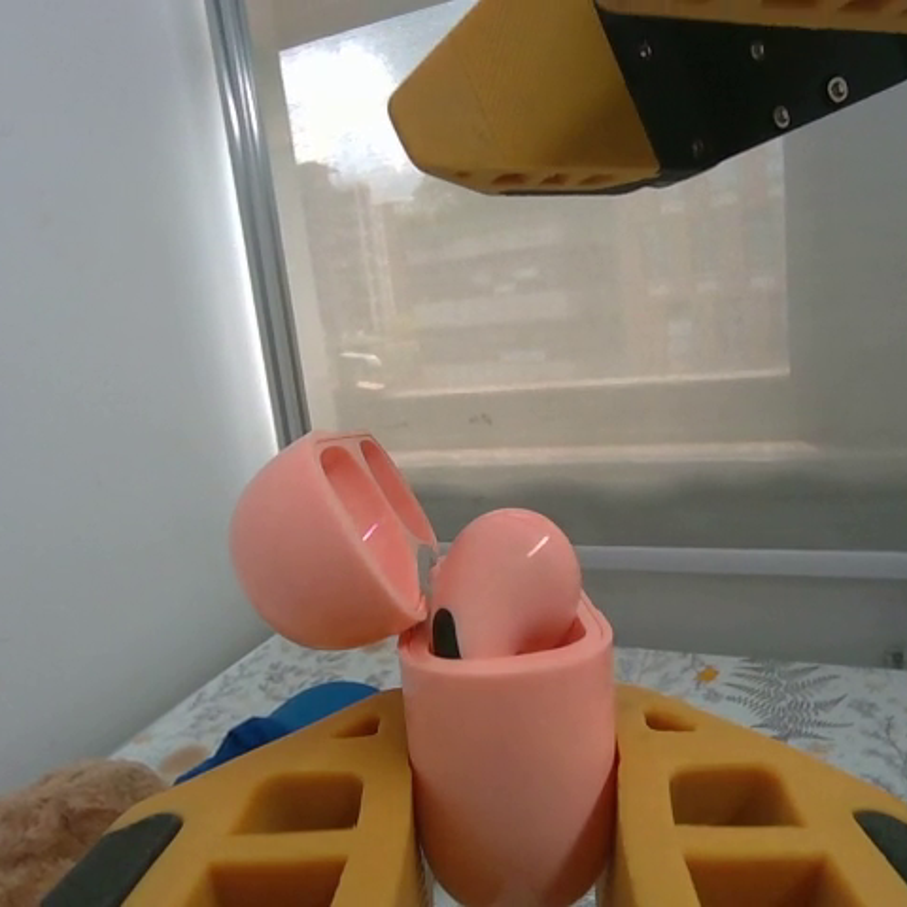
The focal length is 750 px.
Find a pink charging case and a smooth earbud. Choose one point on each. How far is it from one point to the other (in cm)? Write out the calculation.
Pink charging case: pixel (511, 732), depth ≈ 6.5 cm
Smooth earbud: pixel (505, 581), depth ≈ 7.1 cm
Offset in the image plane ≈ 1.2 cm
Depth offset = 7.1 − 6.5 = 0.6 cm
Straight-line distance = √(offset in the image plane² + depth offset²) = √(1.2² + 0.6²) = 1.3 cm
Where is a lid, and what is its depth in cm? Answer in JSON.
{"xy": [333, 533], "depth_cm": 6.5}
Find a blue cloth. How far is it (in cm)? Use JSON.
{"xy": [312, 700], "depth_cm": 63.8}
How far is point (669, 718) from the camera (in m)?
0.08
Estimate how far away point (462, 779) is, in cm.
6.6
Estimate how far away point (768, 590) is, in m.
0.79
